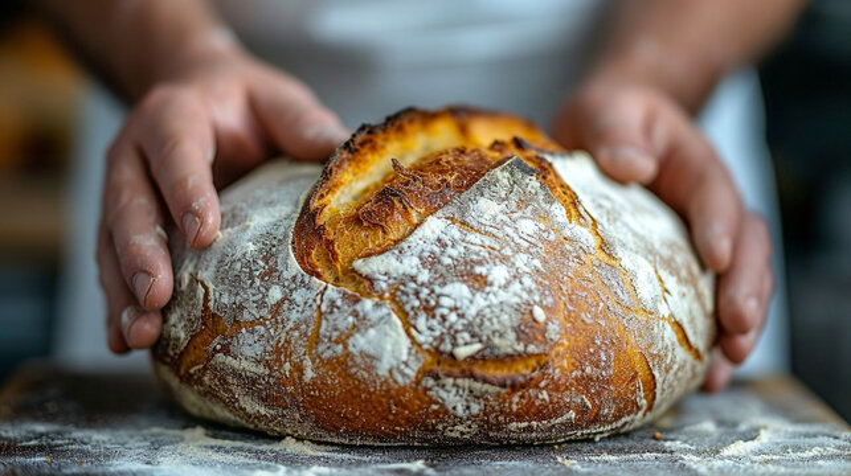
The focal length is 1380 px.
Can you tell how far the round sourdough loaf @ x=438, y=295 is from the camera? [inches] 23.9 inches
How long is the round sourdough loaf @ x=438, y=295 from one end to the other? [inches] 9.8 inches
